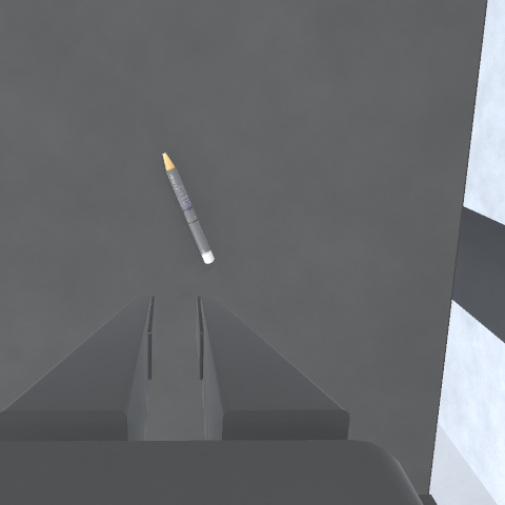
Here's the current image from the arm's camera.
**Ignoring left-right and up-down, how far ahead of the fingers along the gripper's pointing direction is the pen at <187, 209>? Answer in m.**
0.212m.

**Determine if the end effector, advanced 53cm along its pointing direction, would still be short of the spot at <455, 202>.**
No.

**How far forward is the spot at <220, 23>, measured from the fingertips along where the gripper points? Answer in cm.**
22.1cm.

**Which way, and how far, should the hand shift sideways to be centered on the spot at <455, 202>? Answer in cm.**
19.4cm right.

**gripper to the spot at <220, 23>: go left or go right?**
Right.

